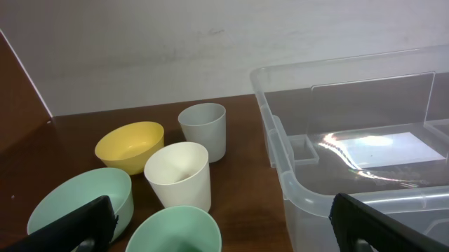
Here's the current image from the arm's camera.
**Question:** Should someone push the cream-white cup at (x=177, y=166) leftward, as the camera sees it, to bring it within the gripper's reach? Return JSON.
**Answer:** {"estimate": "no"}

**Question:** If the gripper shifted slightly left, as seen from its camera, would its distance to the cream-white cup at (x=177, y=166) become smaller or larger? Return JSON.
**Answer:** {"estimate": "smaller"}

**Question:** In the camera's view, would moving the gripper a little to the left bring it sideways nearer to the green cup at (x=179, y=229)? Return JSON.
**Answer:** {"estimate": "yes"}

